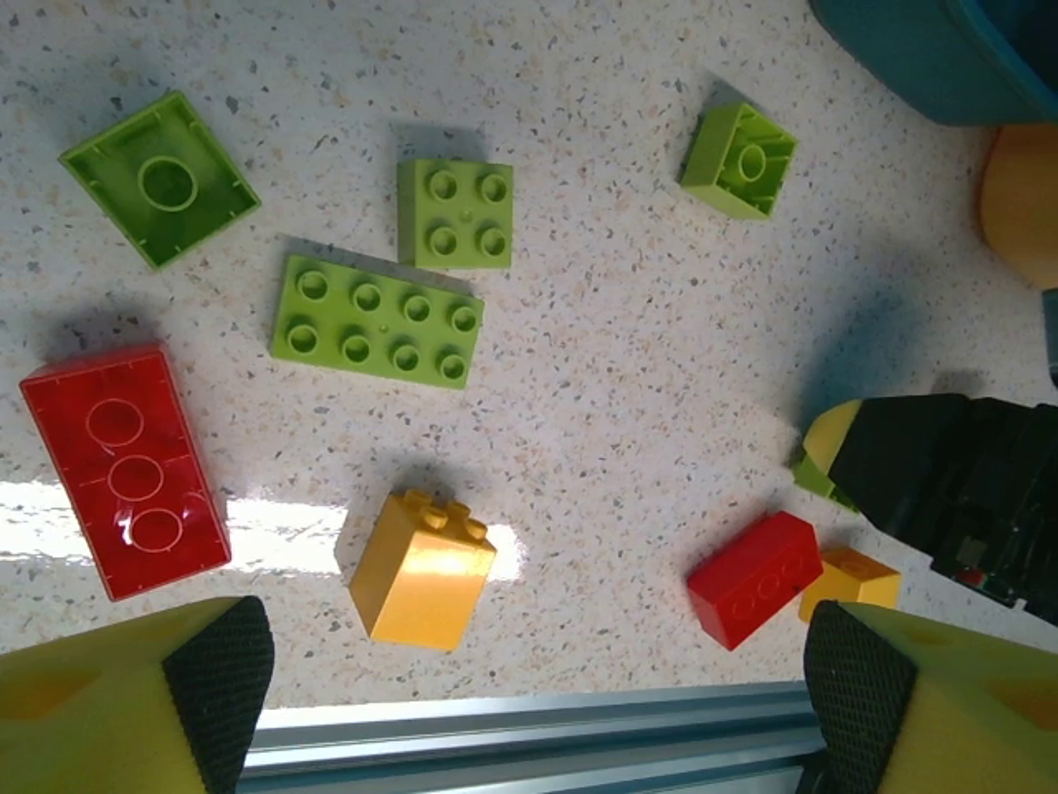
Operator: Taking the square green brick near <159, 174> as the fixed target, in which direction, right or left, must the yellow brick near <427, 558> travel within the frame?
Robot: left
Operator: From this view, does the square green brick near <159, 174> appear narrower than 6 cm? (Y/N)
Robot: Y
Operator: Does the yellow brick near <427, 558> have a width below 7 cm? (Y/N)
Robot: Y
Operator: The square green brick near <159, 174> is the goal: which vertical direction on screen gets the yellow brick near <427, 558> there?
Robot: up
